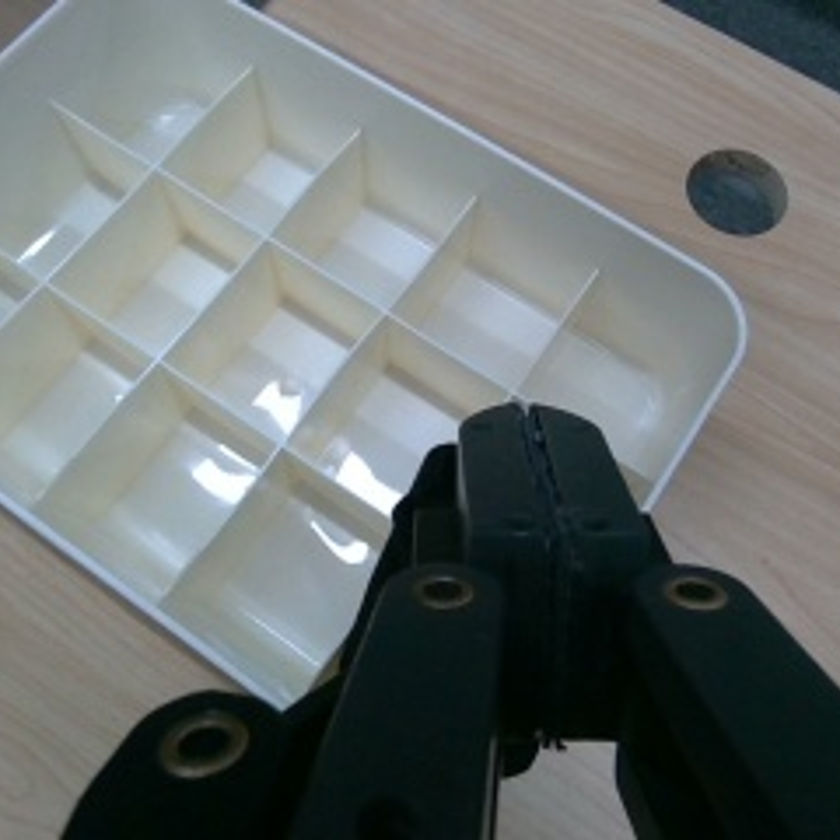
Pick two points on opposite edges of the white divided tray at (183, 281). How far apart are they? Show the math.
Physical size ~ 21.4 cm
Edge pixels: (80, 561), (415, 103)
Apparent size = sqrt((415 - 80)**2 + (561 - 103)**2) = 567 px
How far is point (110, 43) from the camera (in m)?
0.323
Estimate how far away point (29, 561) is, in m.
0.301
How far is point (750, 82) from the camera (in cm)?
39.4
